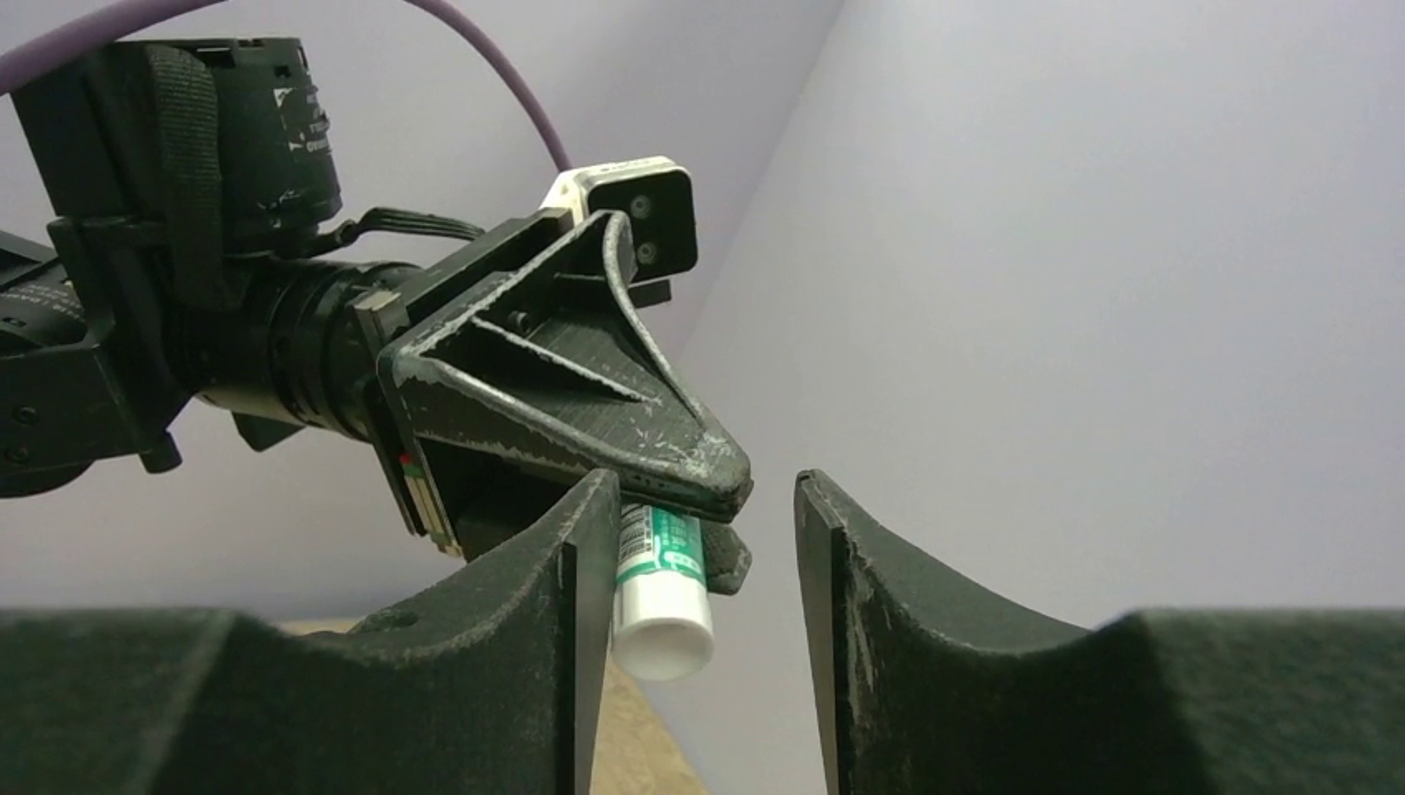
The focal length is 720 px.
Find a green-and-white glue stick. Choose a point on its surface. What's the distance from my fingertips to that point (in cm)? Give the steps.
Where the fingertips would meet: pixel (706, 535), depth: about 14.8 cm
Green-and-white glue stick: pixel (663, 588), depth: about 13.5 cm
Ahead = object depth - fingertip depth = 13.5 - 14.8 = -1.3 cm
Right of the fingertips: about -0.8 cm
Down from the fingertips: about 0.8 cm
Straight-line distance = sqrt(ahead^2 + right^2 + down^2) = sqrt((-1.3)^2 + (-0.8)^2 + 0.8^2) = 1.7 cm
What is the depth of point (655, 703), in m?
0.832
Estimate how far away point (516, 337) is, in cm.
17.8
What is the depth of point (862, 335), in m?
0.703
